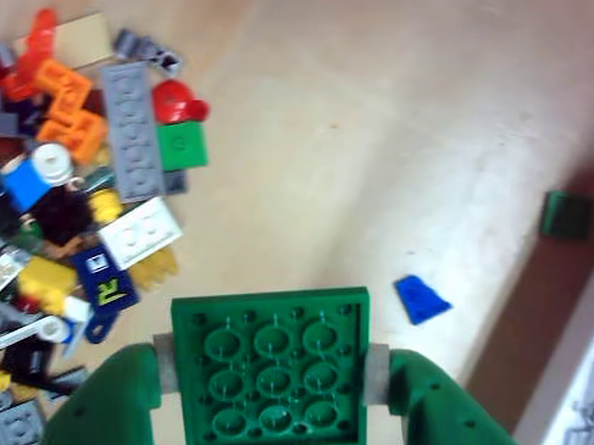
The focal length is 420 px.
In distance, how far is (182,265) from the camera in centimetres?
18.5

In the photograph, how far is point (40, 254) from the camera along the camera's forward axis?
164 millimetres

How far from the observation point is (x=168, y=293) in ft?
0.604

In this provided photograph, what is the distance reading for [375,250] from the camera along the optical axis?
18.5 cm

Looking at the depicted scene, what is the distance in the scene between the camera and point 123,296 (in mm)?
171

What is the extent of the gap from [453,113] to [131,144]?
0.436 feet

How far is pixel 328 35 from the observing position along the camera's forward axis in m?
0.184

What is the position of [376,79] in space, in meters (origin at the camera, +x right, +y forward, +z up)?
(0.033, 0.184, 0.060)

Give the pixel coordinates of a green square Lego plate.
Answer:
(272, 379)

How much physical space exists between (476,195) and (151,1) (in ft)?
0.518

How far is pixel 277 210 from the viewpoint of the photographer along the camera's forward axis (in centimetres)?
18.5

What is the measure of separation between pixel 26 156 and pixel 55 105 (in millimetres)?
23

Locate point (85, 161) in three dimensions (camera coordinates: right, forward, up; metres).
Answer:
(-0.082, 0.166, 0.024)

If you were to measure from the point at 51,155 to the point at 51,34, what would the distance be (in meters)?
0.050

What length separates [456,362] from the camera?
18.5cm
